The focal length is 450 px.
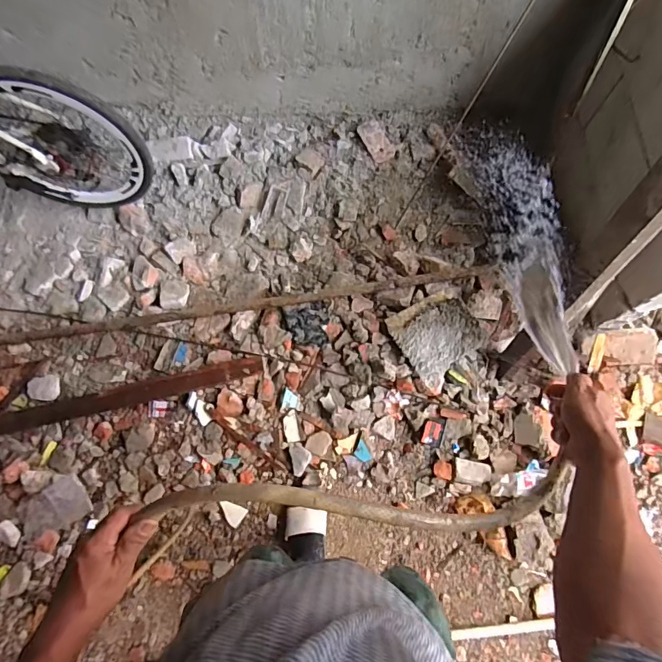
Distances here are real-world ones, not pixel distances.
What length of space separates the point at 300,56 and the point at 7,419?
55.15 inches

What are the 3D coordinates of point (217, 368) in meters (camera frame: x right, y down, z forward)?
(-0.326, 0.106, 1.288)

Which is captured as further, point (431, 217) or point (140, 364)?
point (431, 217)

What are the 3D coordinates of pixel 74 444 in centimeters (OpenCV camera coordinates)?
(-73.3, 32.5, 128.2)

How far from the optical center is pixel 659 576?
33.7 cm

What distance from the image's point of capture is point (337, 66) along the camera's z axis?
4.670 ft

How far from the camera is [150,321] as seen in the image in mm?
1375

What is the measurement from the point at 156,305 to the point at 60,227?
0.470 meters

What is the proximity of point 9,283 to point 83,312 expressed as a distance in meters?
0.266

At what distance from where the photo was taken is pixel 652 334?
50.83 inches

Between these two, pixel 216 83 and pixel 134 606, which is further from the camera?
pixel 216 83

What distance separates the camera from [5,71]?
3.544 ft

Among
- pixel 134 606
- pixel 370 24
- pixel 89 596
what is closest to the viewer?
pixel 89 596

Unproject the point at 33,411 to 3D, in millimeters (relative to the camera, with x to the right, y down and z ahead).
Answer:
(-867, 233, 1307)

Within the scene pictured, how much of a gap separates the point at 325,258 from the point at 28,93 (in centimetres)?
90.9

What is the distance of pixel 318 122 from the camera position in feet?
5.301

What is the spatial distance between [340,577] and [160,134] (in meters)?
1.596

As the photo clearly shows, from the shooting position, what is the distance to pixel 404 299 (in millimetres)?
1322

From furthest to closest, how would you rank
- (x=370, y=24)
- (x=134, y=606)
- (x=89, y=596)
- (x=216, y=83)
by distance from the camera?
(x=216, y=83) > (x=370, y=24) > (x=134, y=606) > (x=89, y=596)

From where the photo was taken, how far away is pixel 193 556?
3.939 ft

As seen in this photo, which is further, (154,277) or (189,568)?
(154,277)

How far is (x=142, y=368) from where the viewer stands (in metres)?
1.337

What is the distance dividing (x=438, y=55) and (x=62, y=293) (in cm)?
139.3
